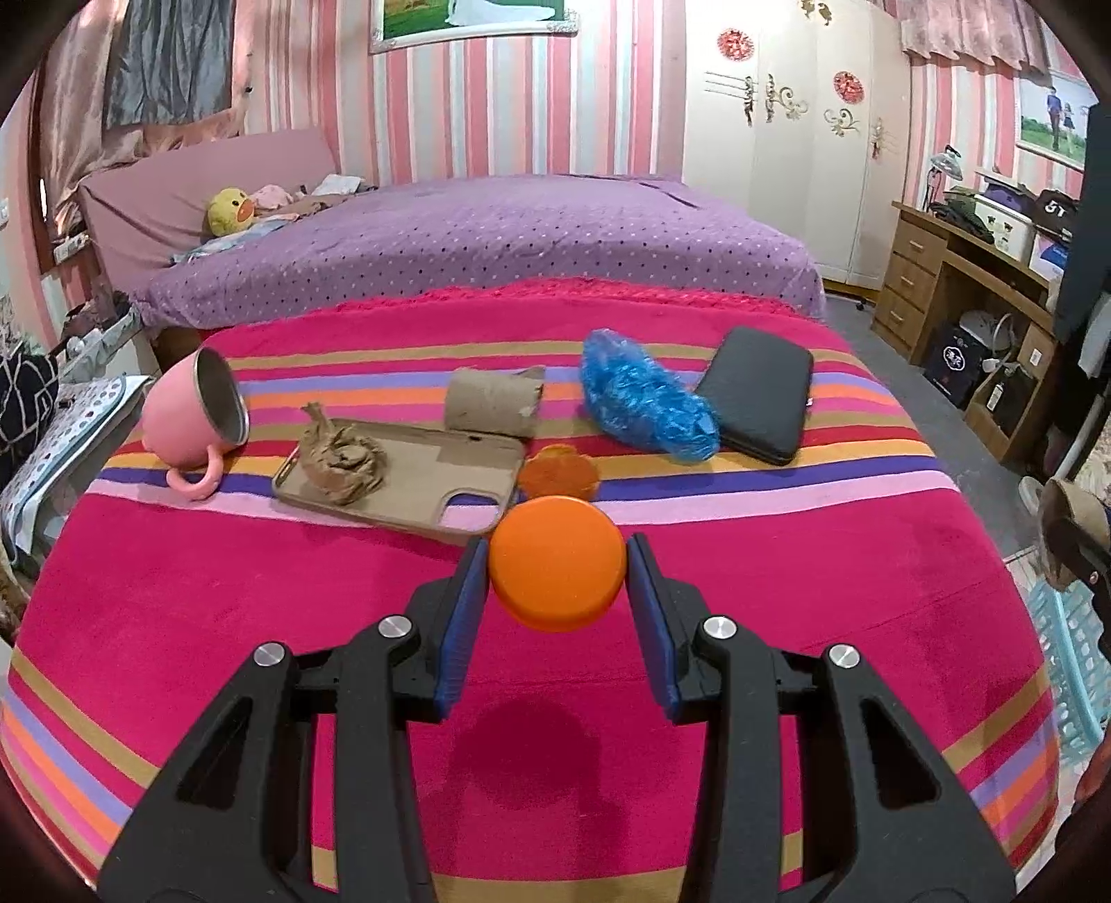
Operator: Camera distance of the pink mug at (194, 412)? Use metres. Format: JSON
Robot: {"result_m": 0.202}
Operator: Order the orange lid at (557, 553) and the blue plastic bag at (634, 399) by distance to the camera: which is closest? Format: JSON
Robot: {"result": "orange lid"}
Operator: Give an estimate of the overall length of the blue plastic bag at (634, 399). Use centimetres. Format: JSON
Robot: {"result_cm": 9.7}
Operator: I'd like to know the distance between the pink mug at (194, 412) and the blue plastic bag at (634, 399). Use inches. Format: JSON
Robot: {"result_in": 10.9}
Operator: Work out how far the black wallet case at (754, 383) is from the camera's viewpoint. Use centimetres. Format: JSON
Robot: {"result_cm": 28.2}
